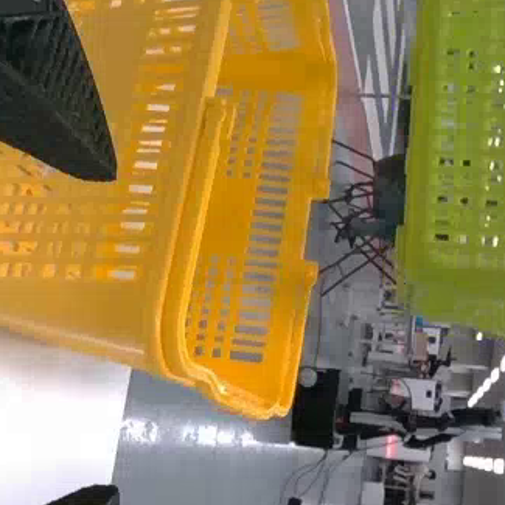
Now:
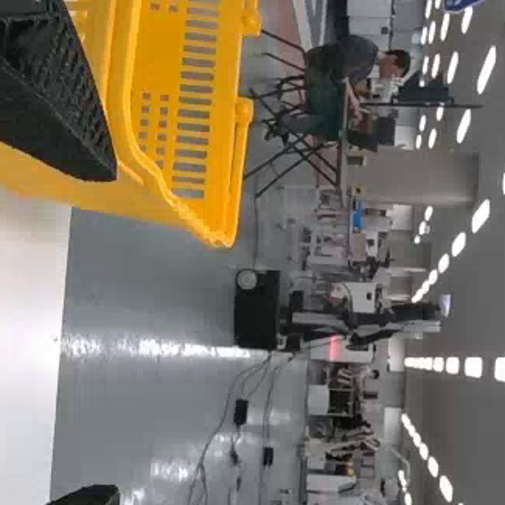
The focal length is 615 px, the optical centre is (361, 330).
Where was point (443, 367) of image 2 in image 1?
[504, 470]
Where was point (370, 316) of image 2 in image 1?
[429, 419]
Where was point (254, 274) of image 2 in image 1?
[314, 372]
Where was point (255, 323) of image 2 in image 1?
[313, 422]
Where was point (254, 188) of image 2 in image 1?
[319, 287]
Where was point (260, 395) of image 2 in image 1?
[313, 493]
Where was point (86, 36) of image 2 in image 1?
[148, 255]
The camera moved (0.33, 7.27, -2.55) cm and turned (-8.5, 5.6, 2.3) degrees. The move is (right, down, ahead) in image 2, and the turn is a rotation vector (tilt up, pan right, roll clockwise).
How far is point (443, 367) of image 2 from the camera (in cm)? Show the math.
Same point in image 1: (504, 470)
Lens distortion: small
With the camera's turn undone = (504, 470) rotated by (8.5, -5.6, -2.3) degrees = (443, 370)
Disparity in y = 370 − 367 = 3 px, too small to triangulate
Estimated depth ≈ 903.9 cm
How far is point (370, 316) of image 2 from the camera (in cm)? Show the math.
Same point in image 1: (429, 419)
Lens distortion: small
With the camera's turn undone = (429, 419) rotated by (8.5, -5.6, -2.3) degrees = (370, 325)
Disparity in y = 325 − 316 = 9 px, too small to triangulate
Estimated depth ≈ 463.9 cm
